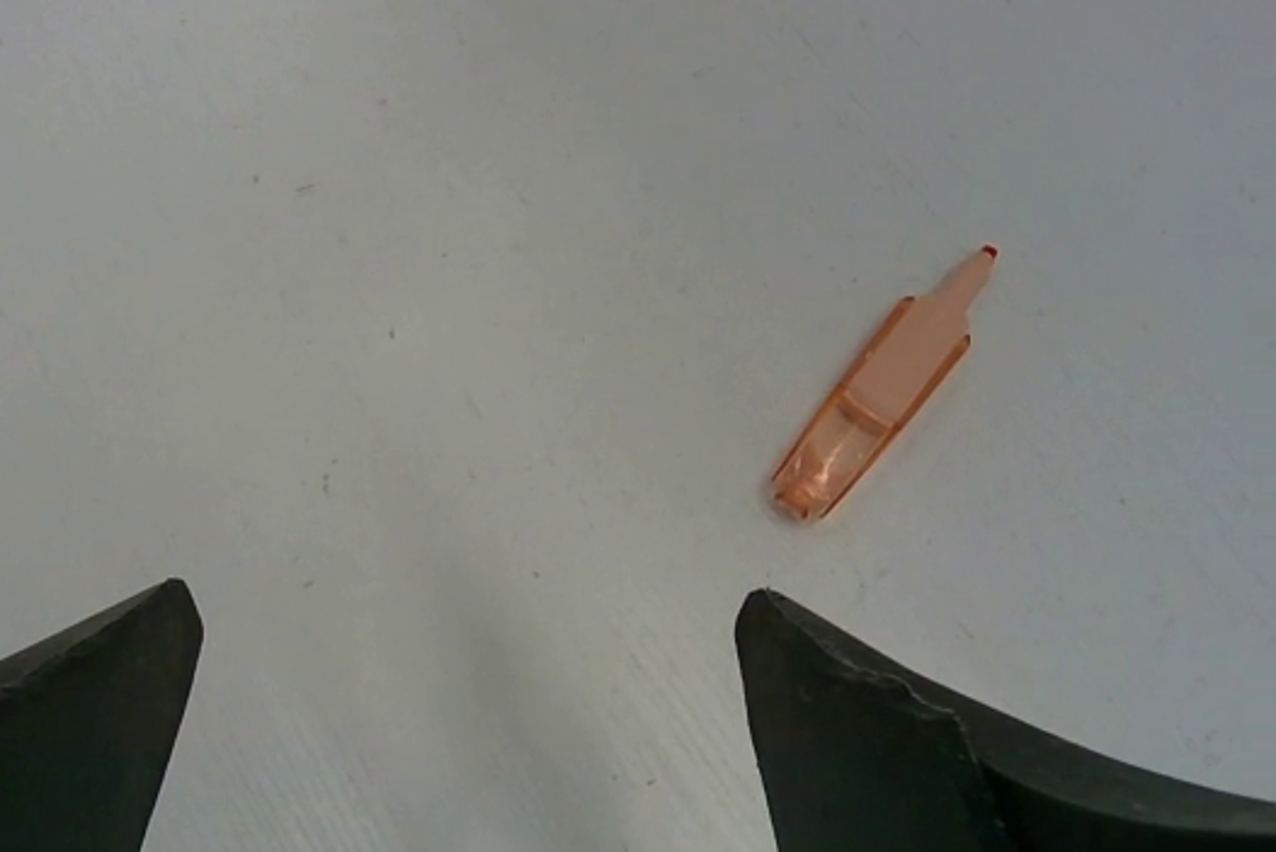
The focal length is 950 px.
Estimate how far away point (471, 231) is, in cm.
33.3
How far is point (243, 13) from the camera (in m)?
0.364
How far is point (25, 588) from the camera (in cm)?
30.4
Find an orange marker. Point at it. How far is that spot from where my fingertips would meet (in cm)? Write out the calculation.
Where the fingertips would meet: at (465, 611), depth ≈ 14.9 cm
Orange marker: at (923, 338), depth ≈ 30.2 cm
Forward = object depth - fingertip depth = 30.2 - 14.9 = 15.3 cm
Right of the fingertips ≈ 14.0 cm
Down from the fingertips ≈ -7.0 cm
Total distance = sqrt(forward^2 + right^2 + down^2) = sqrt(15.3^2 + 14.0^2 + (-7.0)^2) = 21.9 cm
